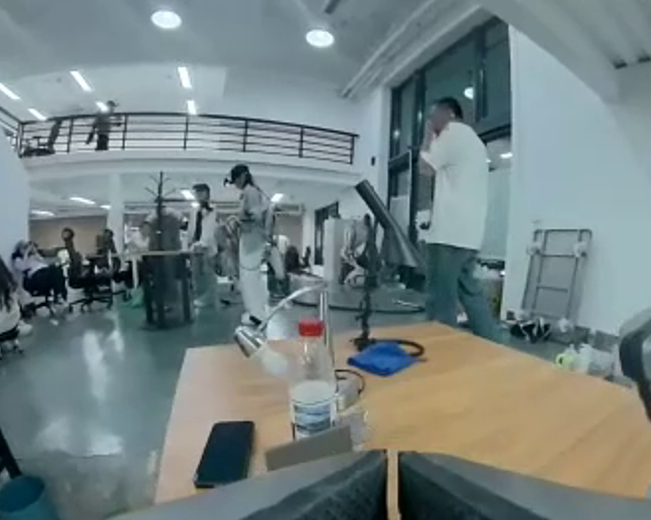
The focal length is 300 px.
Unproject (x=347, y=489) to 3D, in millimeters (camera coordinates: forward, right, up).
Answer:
(74, 4, -68)

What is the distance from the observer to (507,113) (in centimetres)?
347.7

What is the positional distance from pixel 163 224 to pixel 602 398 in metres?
4.36

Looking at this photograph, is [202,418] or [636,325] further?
[202,418]

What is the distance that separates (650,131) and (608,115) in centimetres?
45.7

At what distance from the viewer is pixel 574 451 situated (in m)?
0.32

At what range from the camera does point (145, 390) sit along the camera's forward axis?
69.98 inches

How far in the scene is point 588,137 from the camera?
7.265 feet

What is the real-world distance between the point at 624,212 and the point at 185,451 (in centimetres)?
332.5

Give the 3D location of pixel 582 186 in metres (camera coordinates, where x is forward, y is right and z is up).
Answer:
(2.278, 2.470, 0.839)

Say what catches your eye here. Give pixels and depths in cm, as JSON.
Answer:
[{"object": "pen holder", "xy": [311, 445], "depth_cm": 22.8}]

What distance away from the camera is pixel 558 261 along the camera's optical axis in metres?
2.44

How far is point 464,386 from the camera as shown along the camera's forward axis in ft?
2.05

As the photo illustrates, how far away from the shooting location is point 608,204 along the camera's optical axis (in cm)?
202.8

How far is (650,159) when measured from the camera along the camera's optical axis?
1.66 m

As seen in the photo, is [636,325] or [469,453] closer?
[636,325]

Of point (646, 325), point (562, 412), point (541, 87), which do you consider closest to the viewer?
point (646, 325)

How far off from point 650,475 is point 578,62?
2.90 metres
